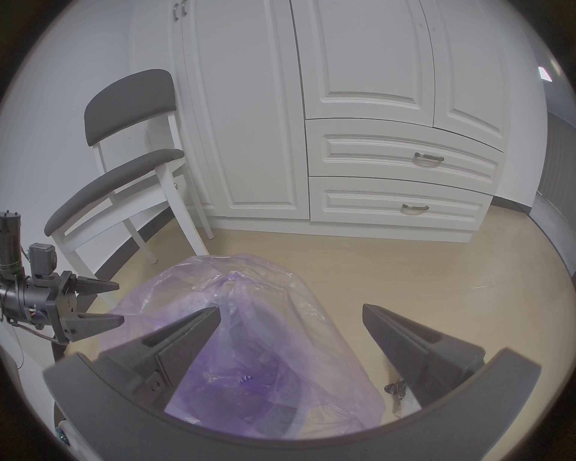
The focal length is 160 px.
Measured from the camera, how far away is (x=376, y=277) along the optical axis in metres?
0.47

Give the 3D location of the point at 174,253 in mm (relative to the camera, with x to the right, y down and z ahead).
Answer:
(-574, 113, 674)

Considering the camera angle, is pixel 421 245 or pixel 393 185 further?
pixel 421 245

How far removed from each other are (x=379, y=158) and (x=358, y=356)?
0.55m

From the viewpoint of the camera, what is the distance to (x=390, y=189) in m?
0.46

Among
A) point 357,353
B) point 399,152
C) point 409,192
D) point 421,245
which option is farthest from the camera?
point 421,245

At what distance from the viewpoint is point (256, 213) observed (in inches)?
26.34

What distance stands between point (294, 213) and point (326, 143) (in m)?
0.29

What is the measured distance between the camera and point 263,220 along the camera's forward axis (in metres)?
0.70

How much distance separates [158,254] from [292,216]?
2.412 feet

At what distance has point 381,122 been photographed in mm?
349

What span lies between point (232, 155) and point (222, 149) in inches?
1.95

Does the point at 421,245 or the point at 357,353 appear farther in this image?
the point at 421,245

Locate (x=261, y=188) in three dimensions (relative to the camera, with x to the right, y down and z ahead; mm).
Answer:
(-103, -161, 586)

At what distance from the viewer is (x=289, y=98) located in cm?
37.3

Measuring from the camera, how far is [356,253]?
22.13 inches

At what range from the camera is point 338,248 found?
1.970ft

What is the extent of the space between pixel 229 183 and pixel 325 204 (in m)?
0.39

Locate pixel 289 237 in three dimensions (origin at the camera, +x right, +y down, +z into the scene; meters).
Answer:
(0.006, 0.032, 0.687)

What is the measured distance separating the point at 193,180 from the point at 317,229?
60.3 cm

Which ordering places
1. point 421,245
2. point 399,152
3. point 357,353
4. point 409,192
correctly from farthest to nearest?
point 421,245, point 409,192, point 399,152, point 357,353

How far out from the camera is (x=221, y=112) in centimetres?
42.7
